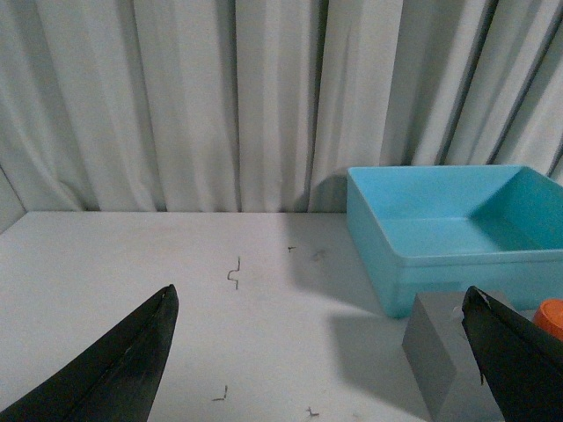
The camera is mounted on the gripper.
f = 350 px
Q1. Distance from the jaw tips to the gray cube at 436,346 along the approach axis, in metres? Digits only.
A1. 0.133

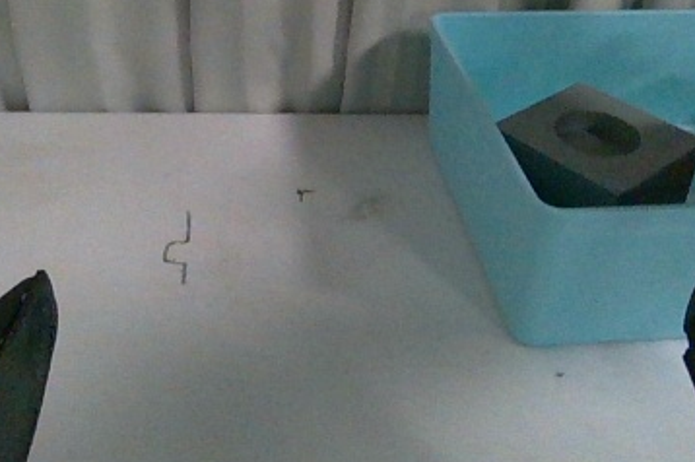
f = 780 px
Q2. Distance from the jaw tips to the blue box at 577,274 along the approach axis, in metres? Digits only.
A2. 0.227

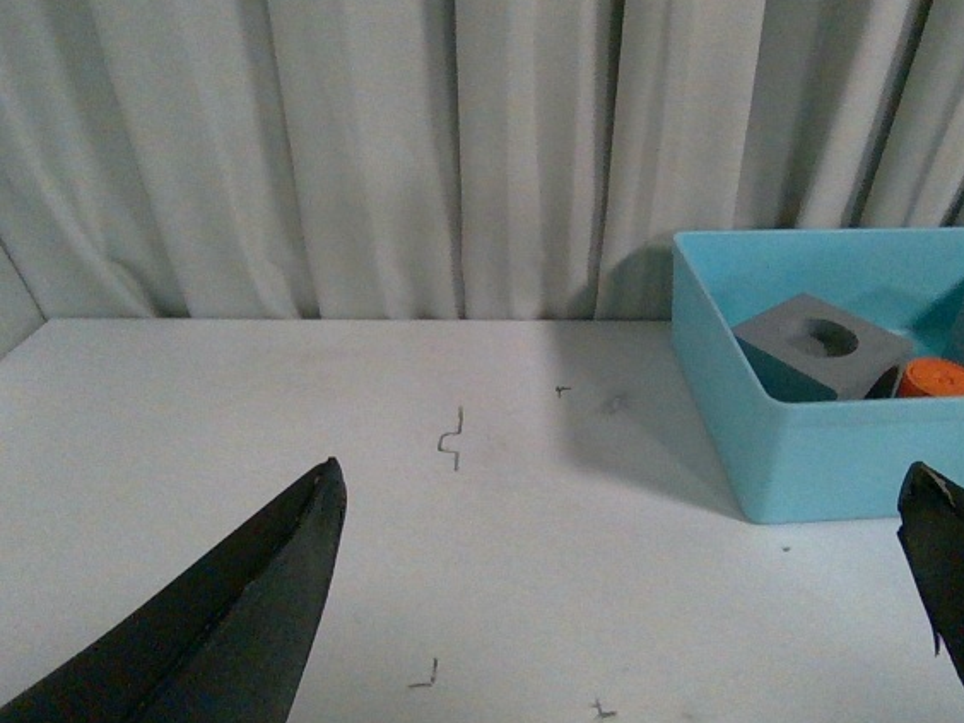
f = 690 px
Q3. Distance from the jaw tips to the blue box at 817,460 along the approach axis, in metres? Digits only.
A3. 0.229

